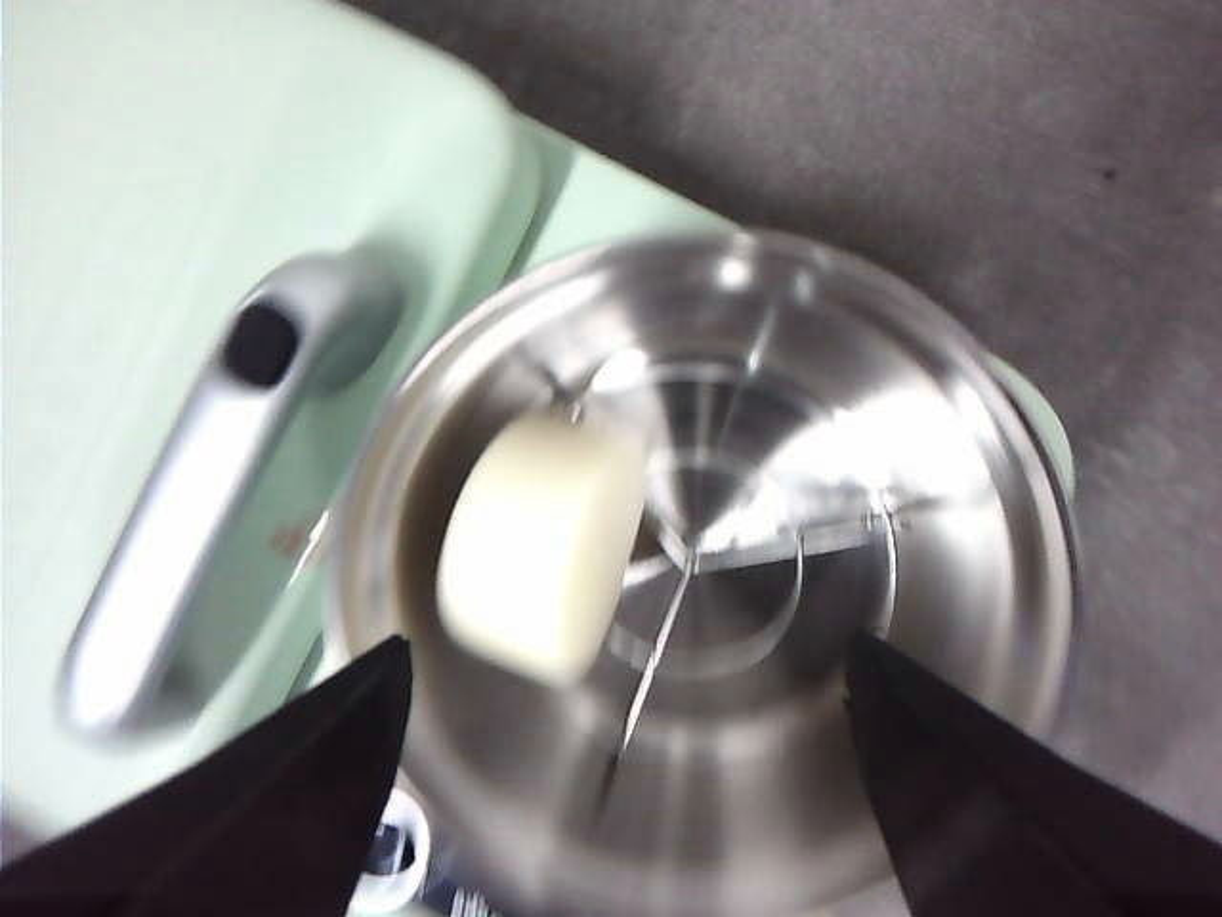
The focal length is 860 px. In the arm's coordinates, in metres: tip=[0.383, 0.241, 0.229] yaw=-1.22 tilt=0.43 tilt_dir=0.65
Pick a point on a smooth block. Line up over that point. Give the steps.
Smooth block: at (545, 520)
Going straight down, the gripper lands at: (684, 576)
Gap right in the image ~ -0.026 m
Gap up in the image ~ 0.017 m
Image right, in the arm's axes = (cos(yaw), sin(yaw)) = (cos(-1.22), sin(-1.22)) = (0.344, -0.939)
Image up, in the arm's axes = (-sin(yaw), cos(yaw)) = (0.939, 0.344)
Move = gap right * image right + gap up * image up = -0.026 * (0.344, -0.939) + 0.017 * (0.939, 0.344) = (0.007, 0.030) m
Target = tip + move = (0.383, 0.241) + (0.007, 0.030) = (0.390, 0.271) m
Length of the move = sqrt(0.007**2 + 0.030**2) = 0.031 m
Lined up already (within 0.02 m)? 0.031 >= 0.02, so no
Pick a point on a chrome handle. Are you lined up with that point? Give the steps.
Chrome handle: at (319, 316)
Going straight down, the gripper lands at: (684, 576)
Gap right in the image ~ -0.075 m
Gap up in the image ~ 0.062 m
Image right, in the arm's axes = (cos(yaw), sin(yaw)) = (cos(-1.22), sin(-1.22)) = (0.344, -0.939)
Image up, in the arm's axes = (-sin(yaw), cos(yaw)) = (0.939, 0.344)
Move = gap right * image right + gap up * image up = -0.075 * (0.344, -0.939) + 0.062 * (0.939, 0.344) = (0.032, 0.092) m
Target = tip + move = (0.383, 0.241) + (0.032, 0.092) = (0.415, 0.333) m
Length of the move = sqrt(0.032**2 + 0.092**2) = 0.097 m
Lined up (within 0.02 m)? 0.097 >= 0.02, so no
